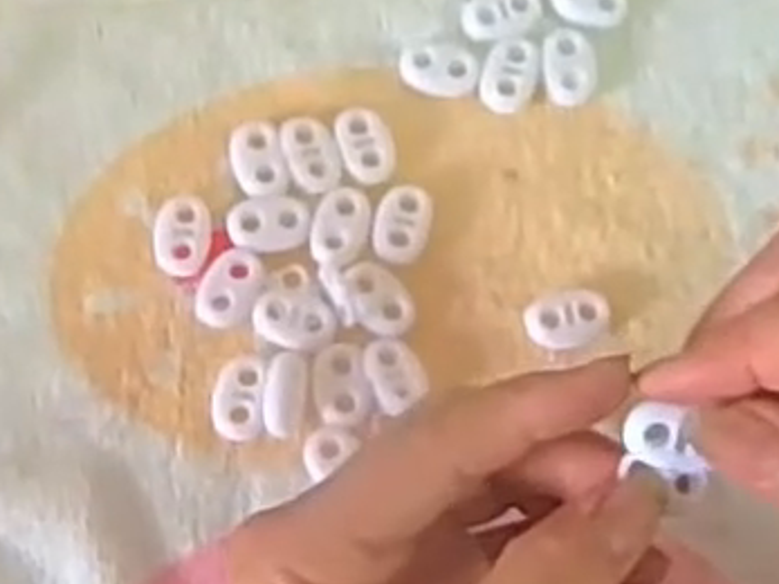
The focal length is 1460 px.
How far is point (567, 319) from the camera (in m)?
0.38
